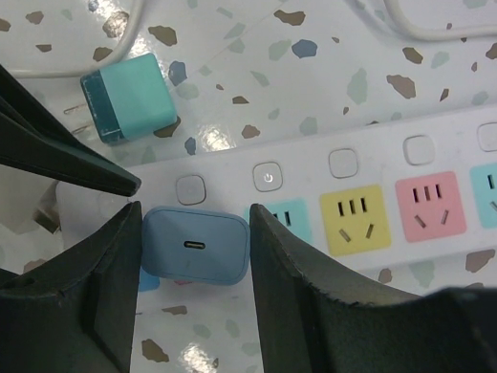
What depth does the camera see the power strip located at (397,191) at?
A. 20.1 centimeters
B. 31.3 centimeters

A. 20.1 centimeters

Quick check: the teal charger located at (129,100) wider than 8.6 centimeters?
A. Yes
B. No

B. No

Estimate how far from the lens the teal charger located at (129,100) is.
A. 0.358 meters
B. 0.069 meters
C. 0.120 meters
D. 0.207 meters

D. 0.207 meters

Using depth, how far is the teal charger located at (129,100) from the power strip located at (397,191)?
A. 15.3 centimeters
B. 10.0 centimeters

A. 15.3 centimeters

